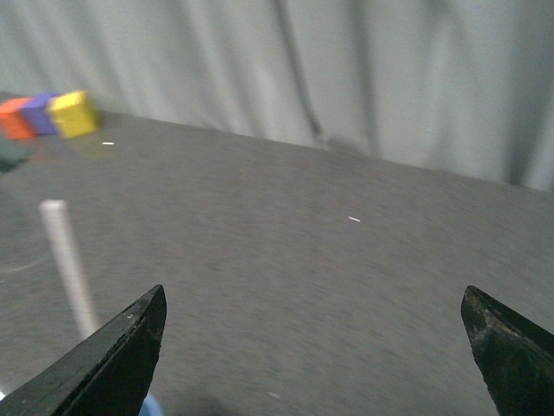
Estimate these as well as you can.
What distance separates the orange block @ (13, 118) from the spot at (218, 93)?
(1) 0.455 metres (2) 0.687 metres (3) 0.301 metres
1
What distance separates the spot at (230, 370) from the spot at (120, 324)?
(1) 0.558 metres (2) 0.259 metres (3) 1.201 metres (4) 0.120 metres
2
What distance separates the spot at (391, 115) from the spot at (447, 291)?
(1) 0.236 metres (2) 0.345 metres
1
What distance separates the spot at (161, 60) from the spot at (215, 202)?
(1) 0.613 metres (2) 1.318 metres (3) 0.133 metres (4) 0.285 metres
4
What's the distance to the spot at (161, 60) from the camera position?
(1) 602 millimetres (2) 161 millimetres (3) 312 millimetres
1
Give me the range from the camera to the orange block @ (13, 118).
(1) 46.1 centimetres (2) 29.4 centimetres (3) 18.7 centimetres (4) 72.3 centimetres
4
